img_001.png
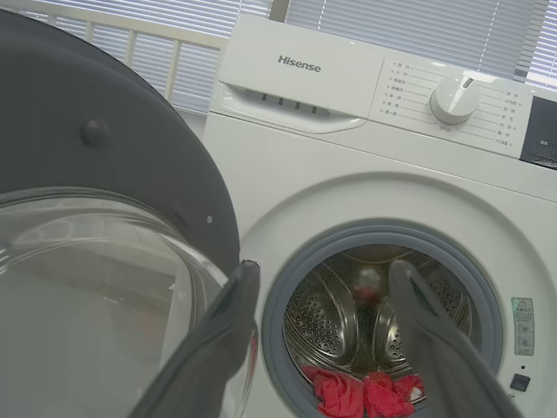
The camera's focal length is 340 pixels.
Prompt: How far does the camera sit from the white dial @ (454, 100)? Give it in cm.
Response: 40.0 centimeters.

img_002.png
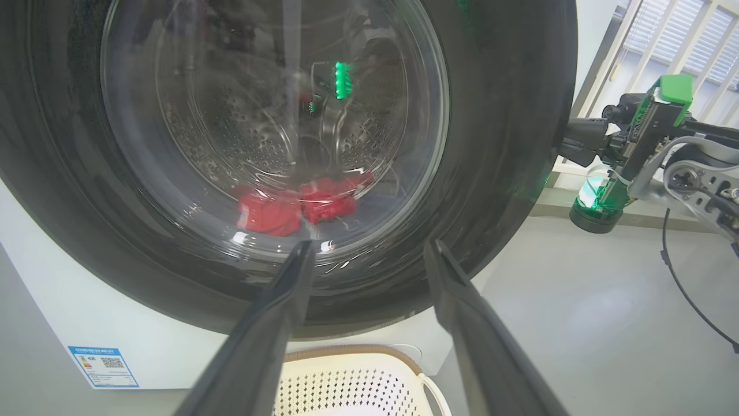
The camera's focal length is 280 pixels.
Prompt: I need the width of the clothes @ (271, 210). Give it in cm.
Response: 7.2 centimeters.

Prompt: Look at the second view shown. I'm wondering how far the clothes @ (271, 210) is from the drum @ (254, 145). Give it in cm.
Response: 8.2 centimeters.

